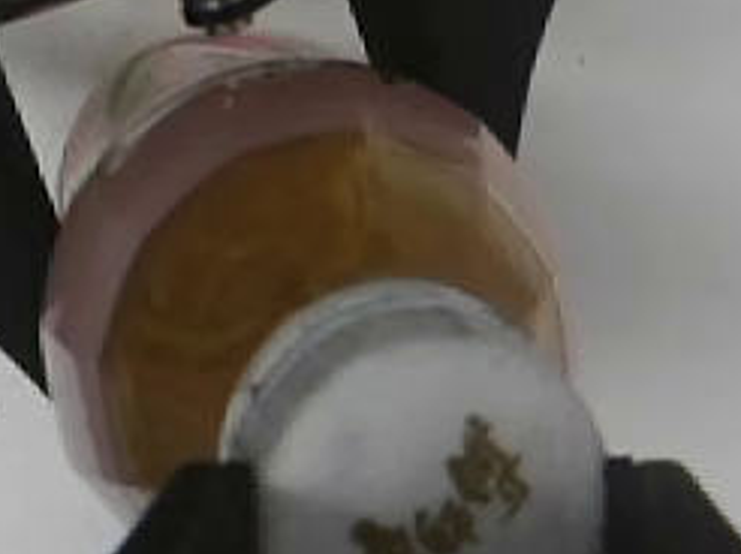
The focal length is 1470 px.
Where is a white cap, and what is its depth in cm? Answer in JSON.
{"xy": [429, 459], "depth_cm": 9.6}
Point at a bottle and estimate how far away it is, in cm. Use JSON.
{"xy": [302, 272], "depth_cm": 12.2}
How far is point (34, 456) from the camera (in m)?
0.33
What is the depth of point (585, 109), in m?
0.32
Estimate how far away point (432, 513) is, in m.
0.10
